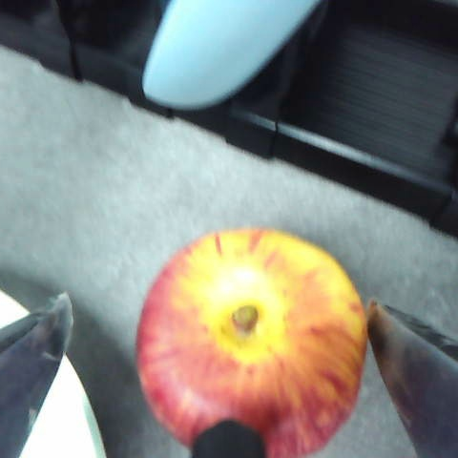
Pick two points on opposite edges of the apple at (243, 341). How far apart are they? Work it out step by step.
True size ≈ 6.2 cm
Edges: (137, 335), (365, 349)
Size in the image = √((365 - 137)² + (349 - 335)²) = 228 px
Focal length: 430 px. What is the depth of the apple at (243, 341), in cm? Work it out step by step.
Distance from the camera = focal length · true size / size in the image = 430 · 6.2 / 228 = 11.7 cm
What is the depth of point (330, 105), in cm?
21.2
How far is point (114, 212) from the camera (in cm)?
19.9
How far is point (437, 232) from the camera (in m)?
0.19
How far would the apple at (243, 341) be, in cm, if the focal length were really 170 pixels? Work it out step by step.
Distance from the camera = focal length · true size / size in the image = 170 · 6.2 / 228 = 4.6 cm
